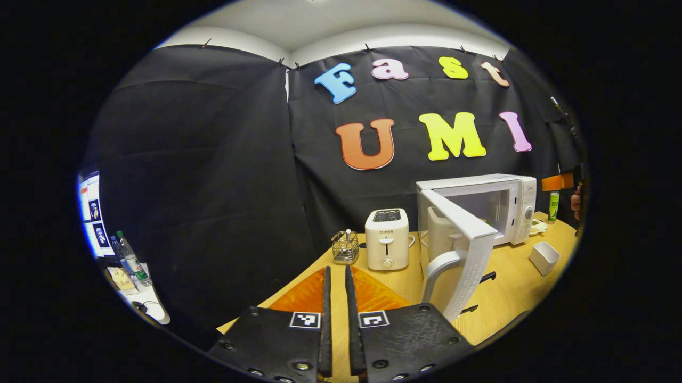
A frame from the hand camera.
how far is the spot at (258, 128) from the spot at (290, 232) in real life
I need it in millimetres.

My estimate is 602 millimetres.

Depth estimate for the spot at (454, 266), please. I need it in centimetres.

Depth: 12.3 centimetres.

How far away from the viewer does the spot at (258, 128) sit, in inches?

Somewhere near 27.8 inches.

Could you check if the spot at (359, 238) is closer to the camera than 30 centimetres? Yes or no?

No.

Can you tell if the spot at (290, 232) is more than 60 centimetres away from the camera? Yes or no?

Yes.

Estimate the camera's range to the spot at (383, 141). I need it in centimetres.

About 80.0 centimetres.

